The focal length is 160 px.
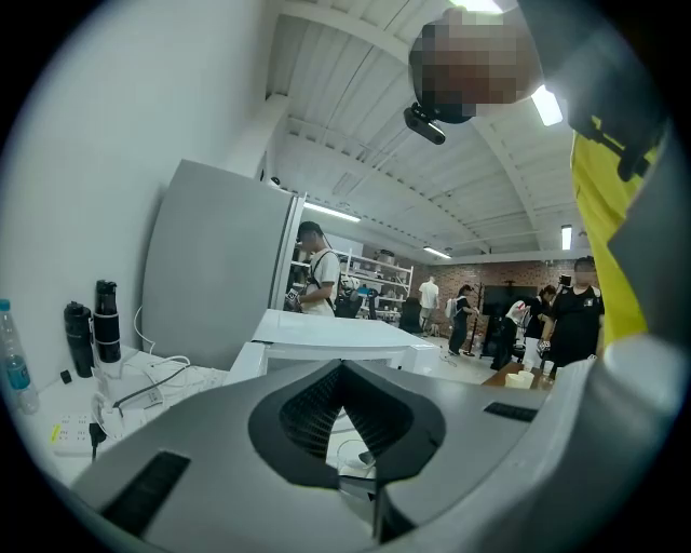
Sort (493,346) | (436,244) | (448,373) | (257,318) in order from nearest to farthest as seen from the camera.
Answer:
1. (257,318)
2. (448,373)
3. (493,346)
4. (436,244)

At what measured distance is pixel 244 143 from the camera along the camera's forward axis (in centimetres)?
101.5

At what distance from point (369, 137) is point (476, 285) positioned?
4.405 metres

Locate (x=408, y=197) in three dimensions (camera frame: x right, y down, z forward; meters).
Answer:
(1.082, -1.414, 2.619)

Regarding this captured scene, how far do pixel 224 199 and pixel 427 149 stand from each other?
2.305 metres

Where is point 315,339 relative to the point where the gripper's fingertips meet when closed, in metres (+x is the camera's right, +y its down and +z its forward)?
(-0.078, 0.086, 0.234)

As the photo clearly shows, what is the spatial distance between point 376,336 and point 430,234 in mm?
4632

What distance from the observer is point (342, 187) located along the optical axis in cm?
295.4

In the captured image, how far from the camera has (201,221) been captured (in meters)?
0.467

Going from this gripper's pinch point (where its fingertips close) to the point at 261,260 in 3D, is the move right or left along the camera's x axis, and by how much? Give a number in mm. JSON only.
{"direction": "left", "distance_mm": 348}

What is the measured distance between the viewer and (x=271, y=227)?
617 millimetres

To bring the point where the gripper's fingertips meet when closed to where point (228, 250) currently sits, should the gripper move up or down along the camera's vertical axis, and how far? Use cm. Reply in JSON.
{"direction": "up", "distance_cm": 15.5}

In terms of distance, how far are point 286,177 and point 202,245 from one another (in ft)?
10.128

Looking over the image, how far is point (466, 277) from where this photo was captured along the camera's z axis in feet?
14.161

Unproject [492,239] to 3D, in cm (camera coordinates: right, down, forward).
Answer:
(380.3, -98.8, 338.3)

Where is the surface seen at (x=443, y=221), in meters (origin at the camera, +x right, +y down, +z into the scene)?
(2.052, -1.181, 3.111)

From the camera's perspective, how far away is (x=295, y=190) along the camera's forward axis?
10.888 feet

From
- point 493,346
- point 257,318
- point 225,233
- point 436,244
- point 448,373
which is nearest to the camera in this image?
point 225,233

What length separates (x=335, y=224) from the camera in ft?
13.985

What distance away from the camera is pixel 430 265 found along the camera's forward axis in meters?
5.241

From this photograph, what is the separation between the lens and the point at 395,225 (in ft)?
13.781

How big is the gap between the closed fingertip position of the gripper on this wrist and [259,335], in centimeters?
27.1

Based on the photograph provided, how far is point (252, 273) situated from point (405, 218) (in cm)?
384.0

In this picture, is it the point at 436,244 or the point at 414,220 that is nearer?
the point at 414,220

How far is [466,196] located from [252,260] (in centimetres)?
324.8

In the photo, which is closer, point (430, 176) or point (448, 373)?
point (430, 176)
